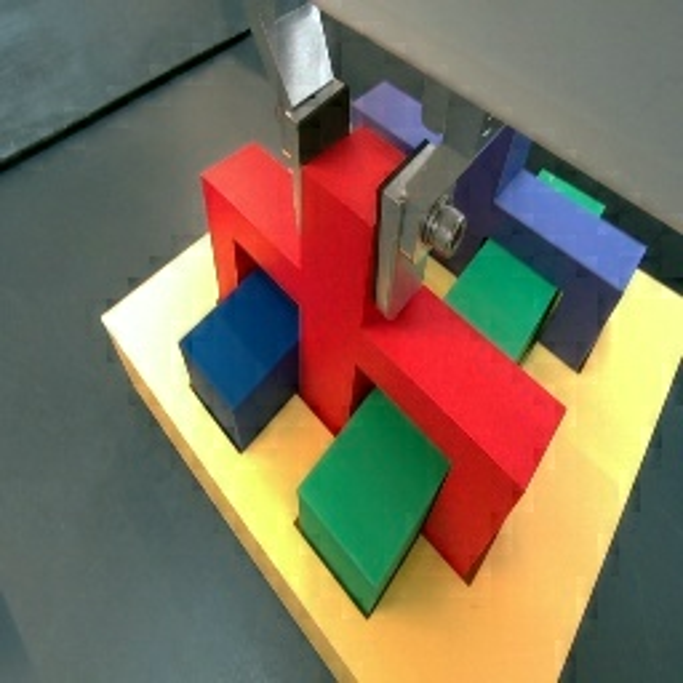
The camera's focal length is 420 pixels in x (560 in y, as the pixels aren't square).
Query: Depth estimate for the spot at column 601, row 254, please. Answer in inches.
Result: 7.2 inches
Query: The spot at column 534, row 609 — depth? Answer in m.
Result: 0.155 meters
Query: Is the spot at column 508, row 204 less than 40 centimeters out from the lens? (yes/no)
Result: yes
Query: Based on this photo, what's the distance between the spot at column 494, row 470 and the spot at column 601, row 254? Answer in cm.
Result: 11.0 centimeters
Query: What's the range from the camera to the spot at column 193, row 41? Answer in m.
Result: 0.435 meters
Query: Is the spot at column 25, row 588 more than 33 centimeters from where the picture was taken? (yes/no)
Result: no
